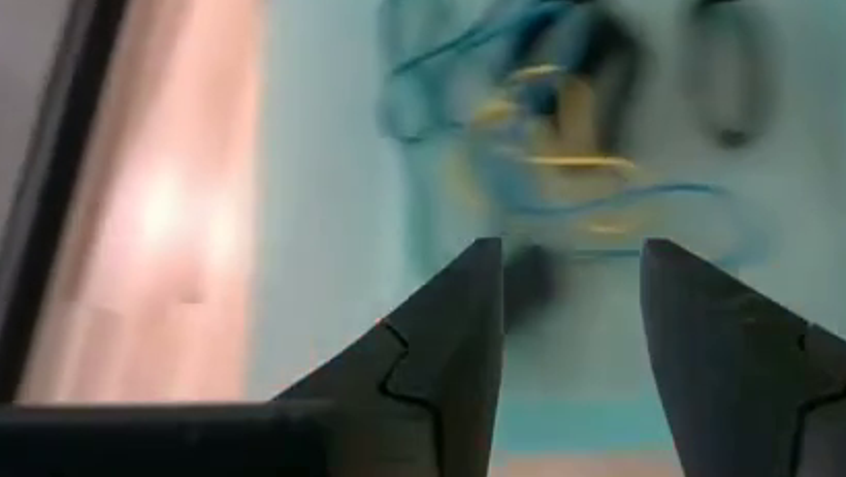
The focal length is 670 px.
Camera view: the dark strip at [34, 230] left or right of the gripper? Left, that's it.
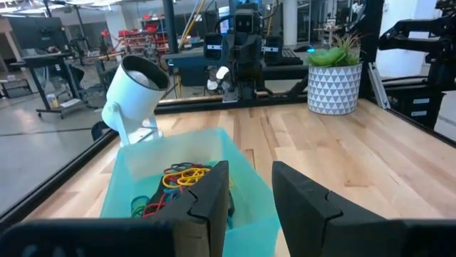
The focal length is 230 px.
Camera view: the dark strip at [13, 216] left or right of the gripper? Left, that's it.
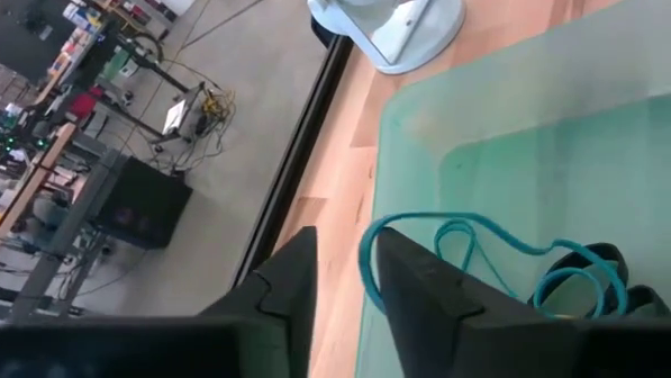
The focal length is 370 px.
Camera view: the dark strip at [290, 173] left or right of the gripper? Left, that's it.
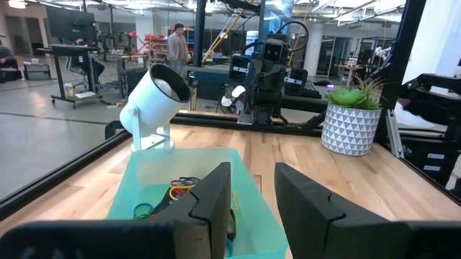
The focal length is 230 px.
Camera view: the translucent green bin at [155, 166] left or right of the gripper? Left, that's it.
